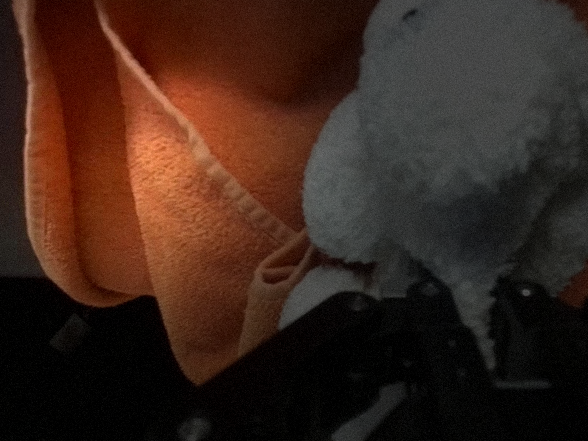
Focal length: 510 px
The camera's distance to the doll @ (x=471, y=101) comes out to 4.8 inches.
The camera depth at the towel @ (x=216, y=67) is 8.4 inches.
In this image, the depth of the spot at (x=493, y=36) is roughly 4.9 inches.
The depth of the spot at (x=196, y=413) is 3.5 inches.
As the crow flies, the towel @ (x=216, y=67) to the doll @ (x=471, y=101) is 4.9 inches.
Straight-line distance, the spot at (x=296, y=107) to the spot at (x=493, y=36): 4.3 inches.
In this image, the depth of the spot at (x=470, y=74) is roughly 4.8 inches.
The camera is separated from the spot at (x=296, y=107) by 8.6 inches.
